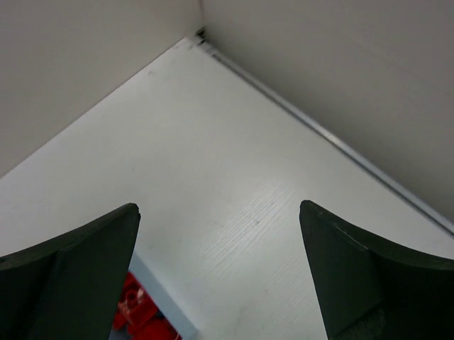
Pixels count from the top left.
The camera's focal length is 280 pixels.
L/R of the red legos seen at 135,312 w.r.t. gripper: left
